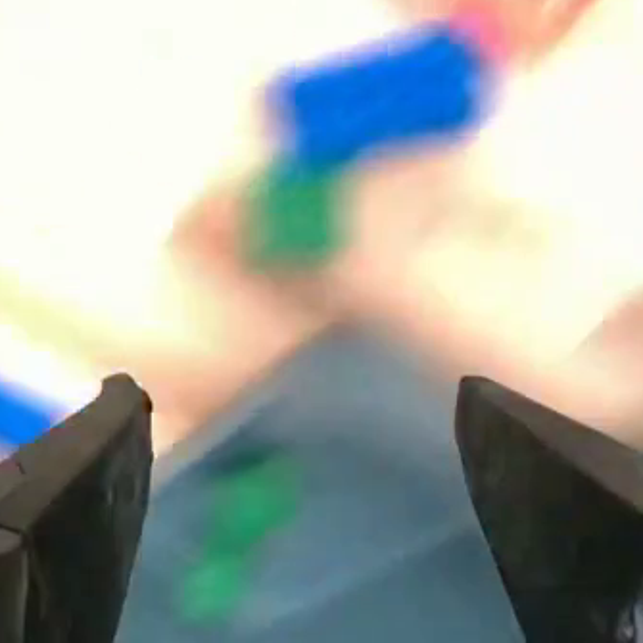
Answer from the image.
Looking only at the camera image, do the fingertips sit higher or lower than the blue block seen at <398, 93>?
lower
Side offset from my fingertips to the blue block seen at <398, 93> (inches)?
1.5 in right
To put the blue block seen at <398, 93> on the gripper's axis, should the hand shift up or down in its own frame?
up
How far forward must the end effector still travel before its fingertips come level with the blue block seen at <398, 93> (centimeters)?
10.6 cm
